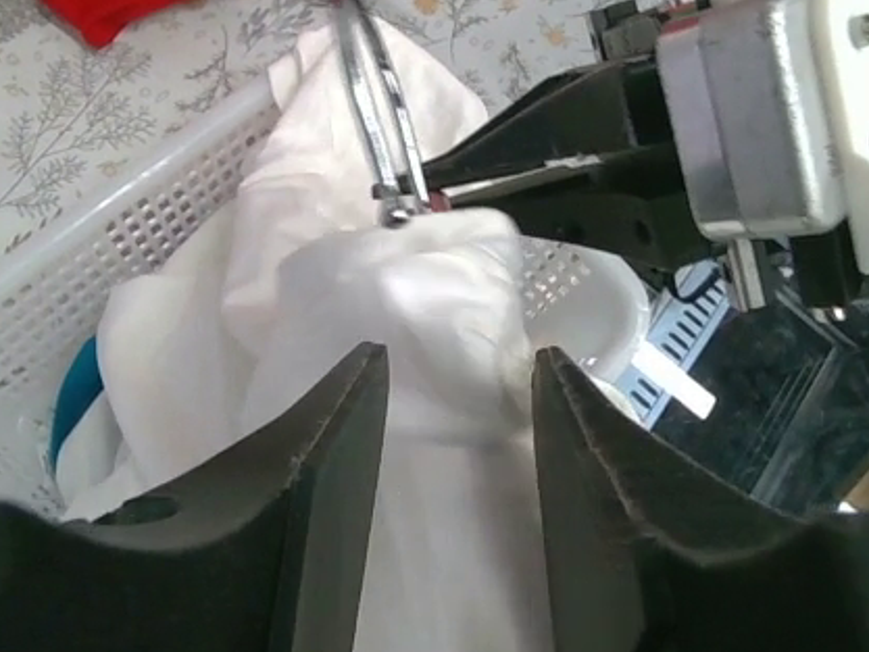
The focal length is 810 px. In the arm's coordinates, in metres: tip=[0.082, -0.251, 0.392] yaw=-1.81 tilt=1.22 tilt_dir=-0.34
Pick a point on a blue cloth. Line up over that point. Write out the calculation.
Blue cloth: at (82, 384)
Where the gripper would land: (434, 373)
Gap right in the image ≈ -0.123 m
Gap up in the image ≈ 0.051 m
Image right, in the arm's axes = (cos(yaw), sin(yaw)) = (cos(-1.81), sin(-1.81)) = (-0.237, -0.972)
Image up, in the arm's axes = (-sin(yaw), cos(yaw)) = (0.972, -0.237)
Move = gap right × image right + gap up × image up = -0.123 × (-0.237, -0.972) + 0.051 × (0.972, -0.237) = (0.079, 0.107) m
Target = tip + move = (0.082, -0.251) + (0.079, 0.107) = (0.161, -0.144) m
Length of the move = √(0.079² + 0.107²) = 0.133 m
Lined up to begin with (within 0.02 m)? 0.133 ≥ 0.02, so no
